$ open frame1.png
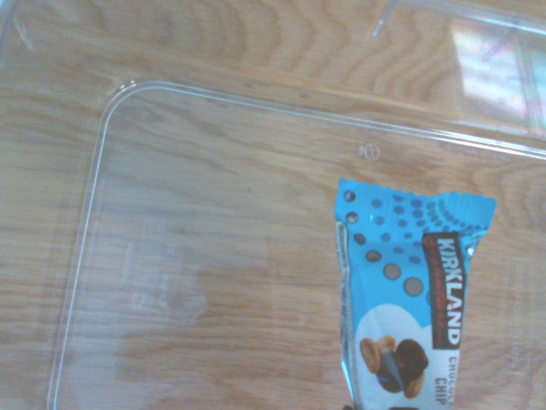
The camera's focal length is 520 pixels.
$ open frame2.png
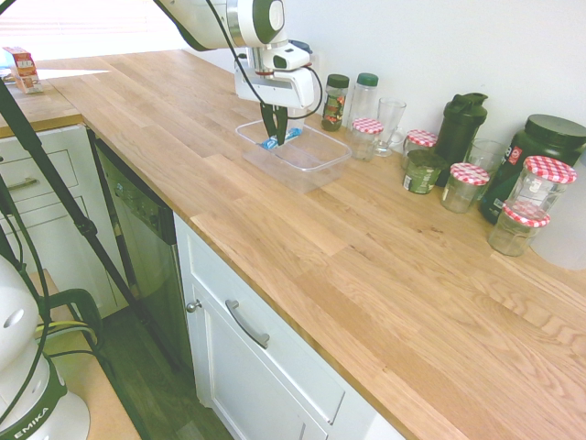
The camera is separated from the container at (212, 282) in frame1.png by 21.2 cm.
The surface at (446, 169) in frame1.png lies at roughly 23.7 cm from the camera.
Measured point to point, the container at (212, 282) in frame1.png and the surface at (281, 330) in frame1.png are 3.5 cm apart.
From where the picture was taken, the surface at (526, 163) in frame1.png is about 24.4 cm away.
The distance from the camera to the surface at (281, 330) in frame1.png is 21.4 cm.
